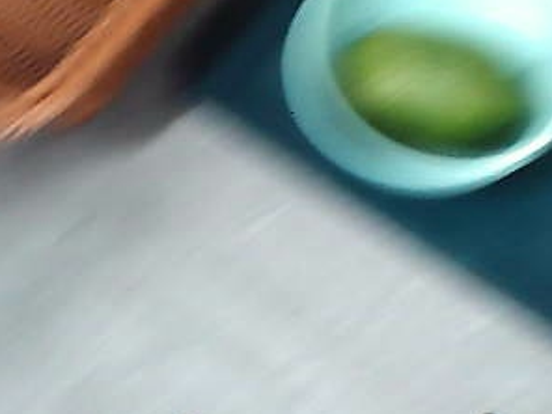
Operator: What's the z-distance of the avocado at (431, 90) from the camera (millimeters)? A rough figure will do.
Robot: About 345 millimetres from the camera.
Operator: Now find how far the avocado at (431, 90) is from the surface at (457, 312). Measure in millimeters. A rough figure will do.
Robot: Estimated: 97 millimetres.
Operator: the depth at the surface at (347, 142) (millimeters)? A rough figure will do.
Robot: It's roughly 358 millimetres from the lens.
